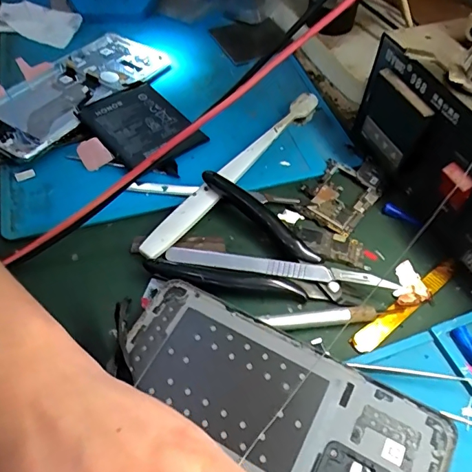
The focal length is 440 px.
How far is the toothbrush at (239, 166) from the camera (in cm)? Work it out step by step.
Opposite edges: (143, 256), (315, 96)
Real size parallel to the image plane ≈ 15.9 cm
Size in the image = √((315 - 143)² + (256 - 96)²) = 235 px
Depth = focal length · real size / size in the image = 440 · 15.9 / 235 = 29.8 cm
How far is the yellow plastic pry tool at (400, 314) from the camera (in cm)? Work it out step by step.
Opposite edges: (355, 349), (453, 265)
Real size parallel to the image plane ≈ 7.3 cm
Size in the image = √((453 - 355)² + (349 - 265)²) = 129 px
Depth = focal length · real size / size in the image = 440 · 7.3 / 129 = 24.9 cm
